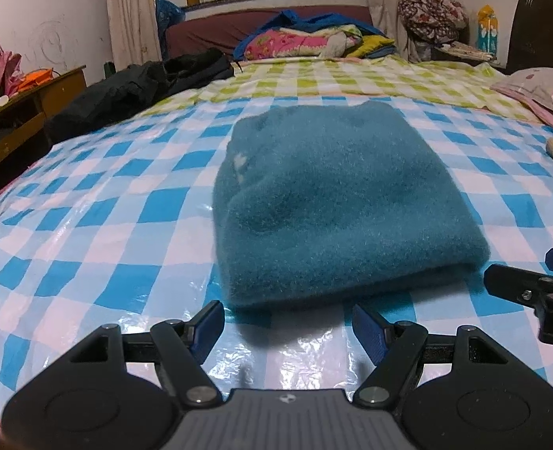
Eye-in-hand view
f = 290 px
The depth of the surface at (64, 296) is 9 in.
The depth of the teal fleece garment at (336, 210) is 9 in.
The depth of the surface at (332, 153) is 10 in.
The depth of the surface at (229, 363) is 7 in.
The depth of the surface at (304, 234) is 8 in.
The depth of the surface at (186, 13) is 73 in.
